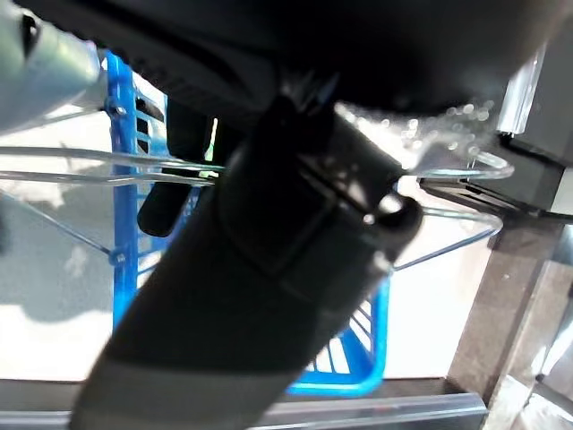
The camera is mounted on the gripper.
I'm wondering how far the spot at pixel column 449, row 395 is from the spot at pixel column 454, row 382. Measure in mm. 144 mm
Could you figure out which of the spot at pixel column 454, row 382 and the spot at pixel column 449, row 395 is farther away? the spot at pixel column 454, row 382
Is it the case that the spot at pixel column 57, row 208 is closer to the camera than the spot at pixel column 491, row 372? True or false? true
